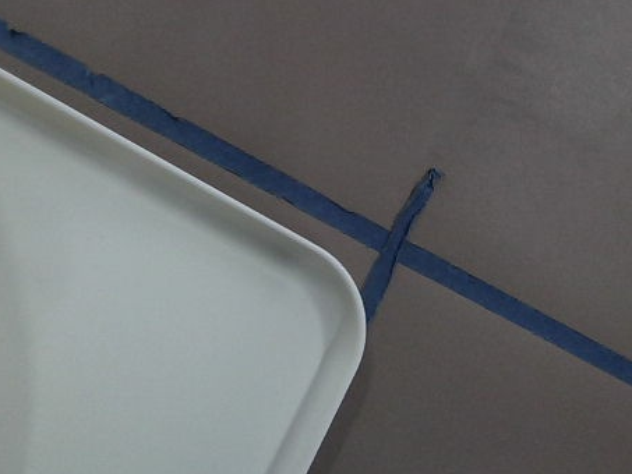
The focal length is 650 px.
The z-distance from the camera to pixel (162, 283) is 24 centimetres.
The distance from the camera to pixel (62, 14) is 24 centimetres.
The picture puts pixel (501, 294) at a depth of 27 centimetres.
